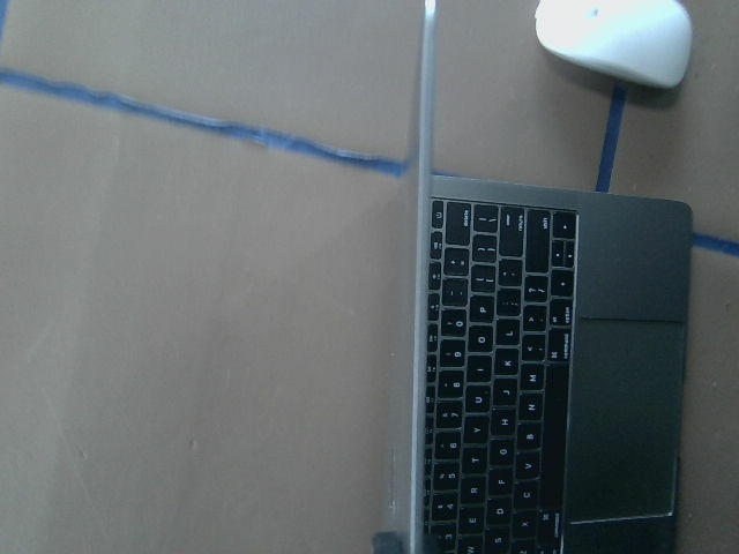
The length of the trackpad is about 0.128 metres.
